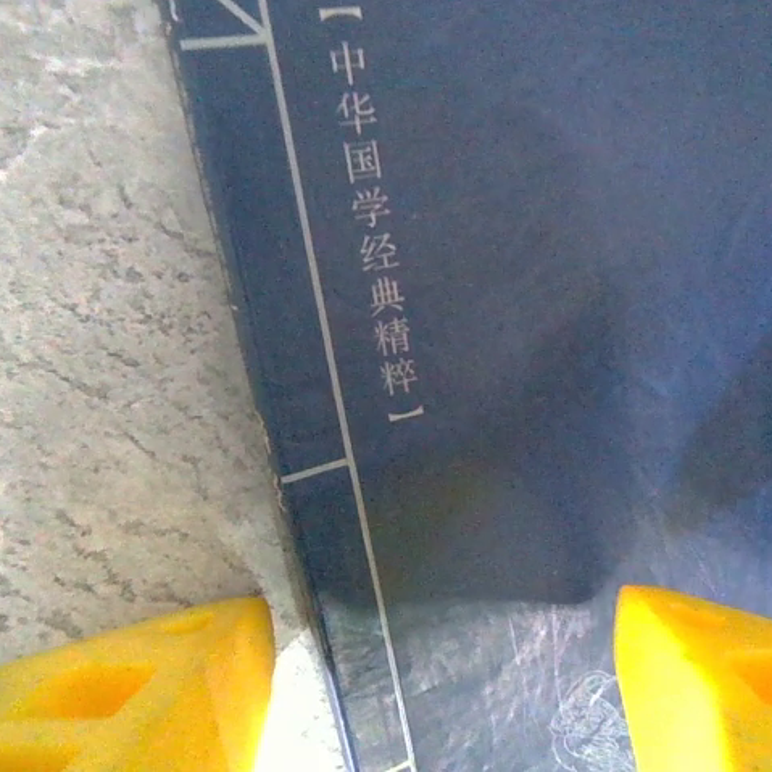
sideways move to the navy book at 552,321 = right by 1.5 cm
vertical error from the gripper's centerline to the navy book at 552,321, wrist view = up by 4.2 cm
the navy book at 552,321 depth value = 8.6 cm
